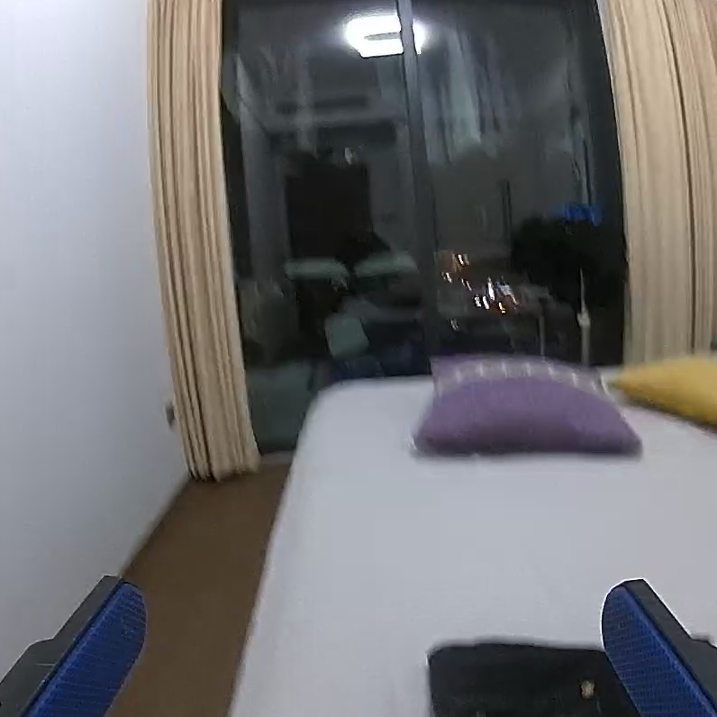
From the camera's viewpoint, the farther of the purple cushion seen at 492,402 and the white sheet seen at 397,552 is the purple cushion.
Taking its longest dimension, the purple cushion seen at 492,402 measures about 0.358 m.
From the lens, the yellow cushion seen at 712,390 is about 1.063 m away.
